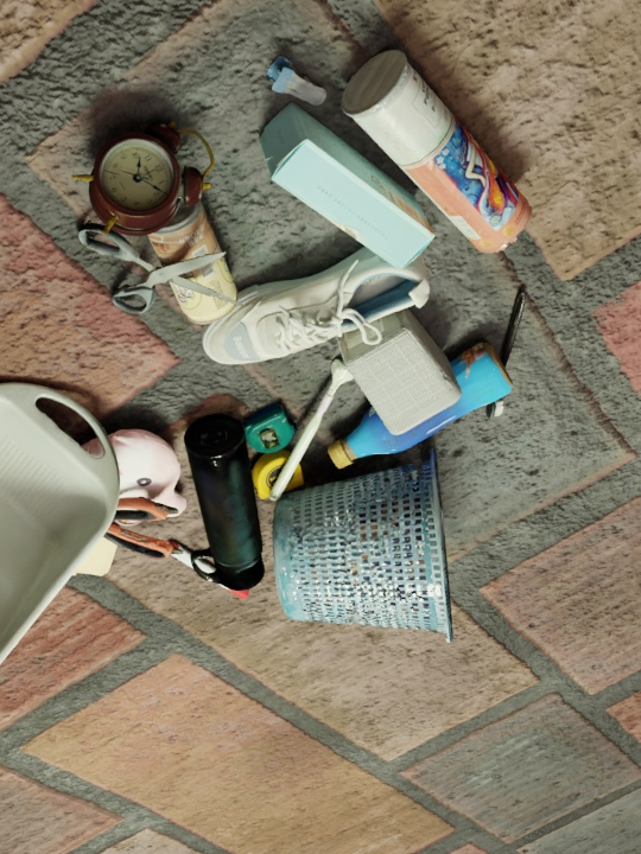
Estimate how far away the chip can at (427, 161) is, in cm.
101.3
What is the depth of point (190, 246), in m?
1.013
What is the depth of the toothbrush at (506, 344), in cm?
123.4
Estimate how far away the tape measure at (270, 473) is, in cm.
127.4
